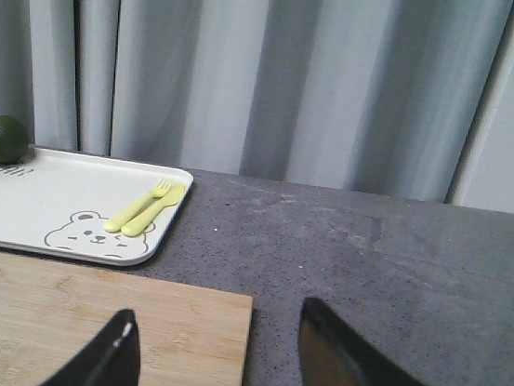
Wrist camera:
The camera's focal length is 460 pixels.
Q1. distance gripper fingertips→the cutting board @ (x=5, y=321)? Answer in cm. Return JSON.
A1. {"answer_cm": 31.0}

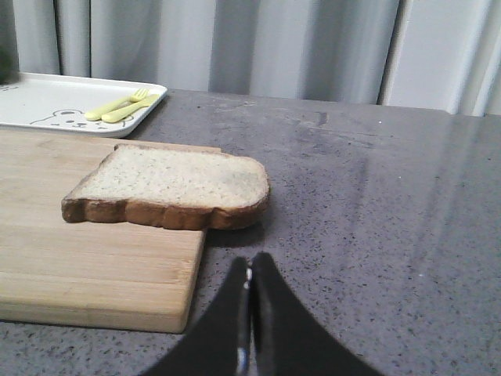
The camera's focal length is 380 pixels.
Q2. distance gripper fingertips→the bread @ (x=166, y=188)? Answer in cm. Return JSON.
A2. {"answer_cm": 18.0}

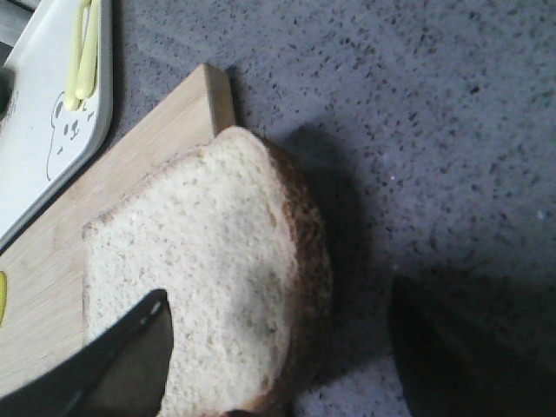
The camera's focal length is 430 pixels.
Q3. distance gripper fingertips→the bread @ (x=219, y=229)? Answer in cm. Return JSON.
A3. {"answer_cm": 4.8}

